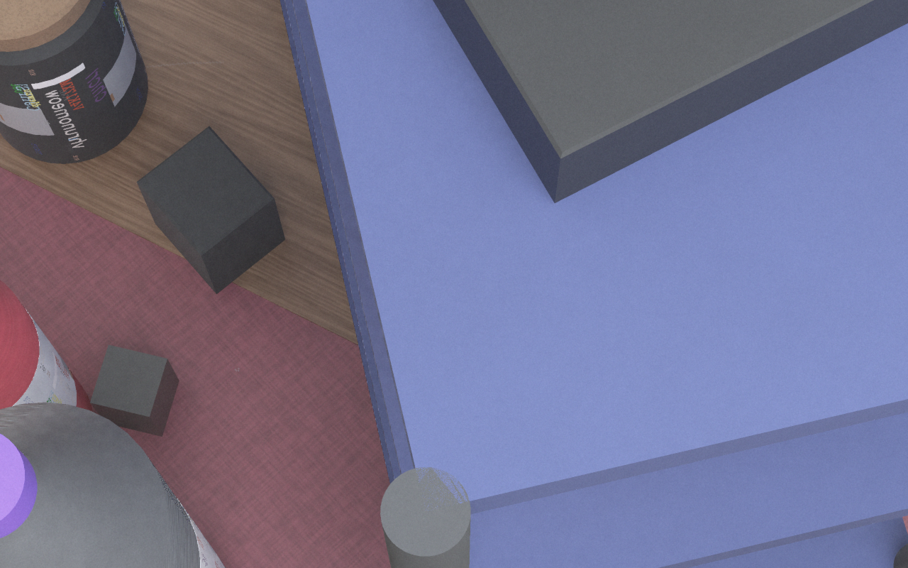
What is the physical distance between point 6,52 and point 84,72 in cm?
4.1

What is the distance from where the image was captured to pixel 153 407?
810 millimetres

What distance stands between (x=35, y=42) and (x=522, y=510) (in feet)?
1.186

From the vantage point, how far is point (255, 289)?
0.863 meters

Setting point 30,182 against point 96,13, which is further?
point 30,182

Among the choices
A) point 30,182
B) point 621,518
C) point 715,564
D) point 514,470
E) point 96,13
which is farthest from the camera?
point 30,182

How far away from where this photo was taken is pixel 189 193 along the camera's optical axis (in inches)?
32.20

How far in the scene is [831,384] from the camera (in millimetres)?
371

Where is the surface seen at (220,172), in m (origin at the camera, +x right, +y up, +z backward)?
(-0.106, 0.051, -0.821)

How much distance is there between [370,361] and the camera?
0.682 m

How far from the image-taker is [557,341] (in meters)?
0.374

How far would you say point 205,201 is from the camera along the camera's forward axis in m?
0.817

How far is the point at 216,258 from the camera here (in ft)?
2.708

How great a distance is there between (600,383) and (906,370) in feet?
0.207

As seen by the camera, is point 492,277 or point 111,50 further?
point 111,50

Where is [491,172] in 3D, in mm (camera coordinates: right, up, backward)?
(8, 24, -386)

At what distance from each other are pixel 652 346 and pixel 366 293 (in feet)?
0.572
